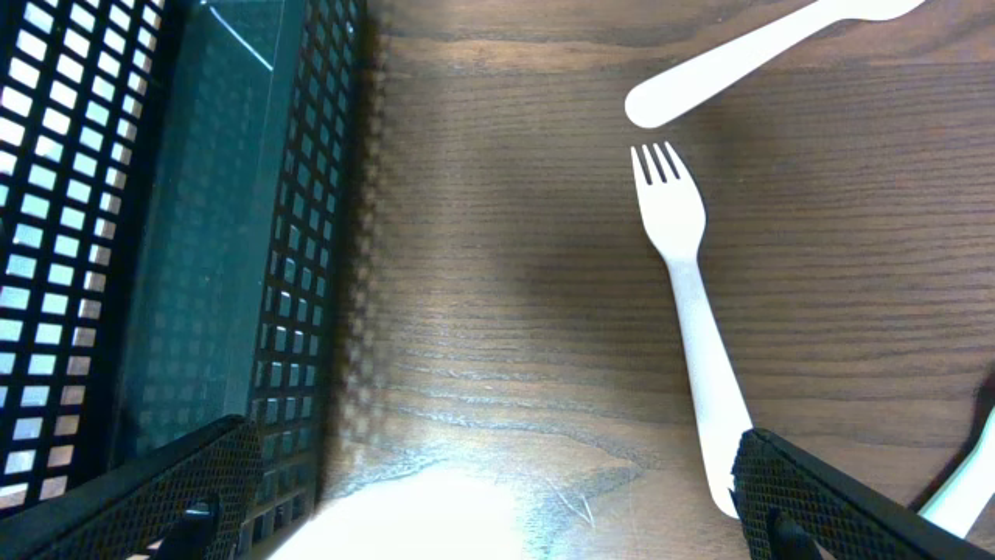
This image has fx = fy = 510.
Along the direction of approach, how far does the white spoon @ (x=686, y=86) lie ahead of the tips? Round it. -> 18 cm ahead.
Along the direction of approach, how far does the black basket @ (x=178, y=101) lie ahead of the tips? Round it. -> 20 cm ahead.
Along the direction of approach, how far does the white fork @ (x=672, y=207) lie ahead of the tips? Round it. -> 14 cm ahead.
For alignment with the white fork @ (x=672, y=207), what lateral step should the arm take? Round it. -> Maybe 8 cm to the right.
